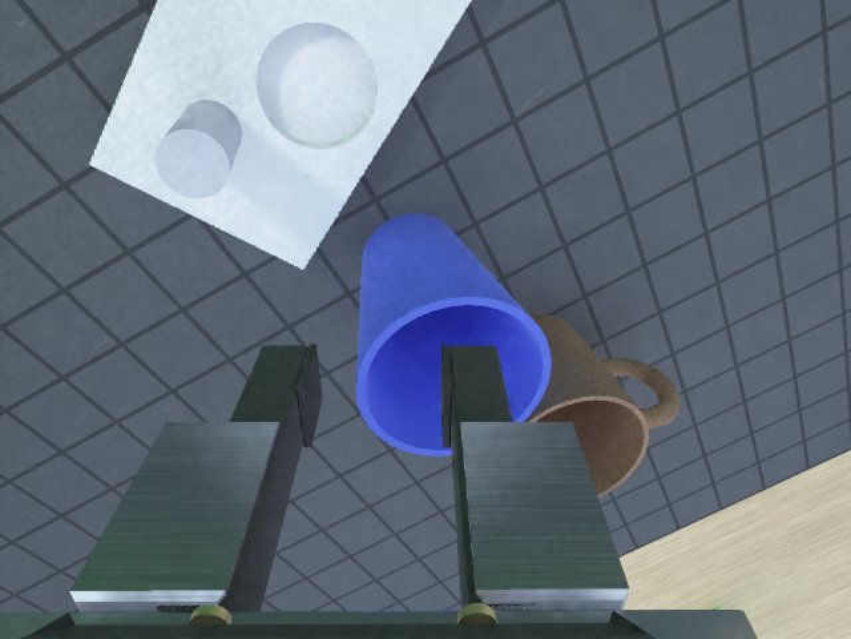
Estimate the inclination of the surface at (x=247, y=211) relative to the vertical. about 90°
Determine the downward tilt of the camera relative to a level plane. about 56°
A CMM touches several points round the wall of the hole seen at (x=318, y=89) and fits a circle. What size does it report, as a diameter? about 1.8 inches
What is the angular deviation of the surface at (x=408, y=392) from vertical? about 6°
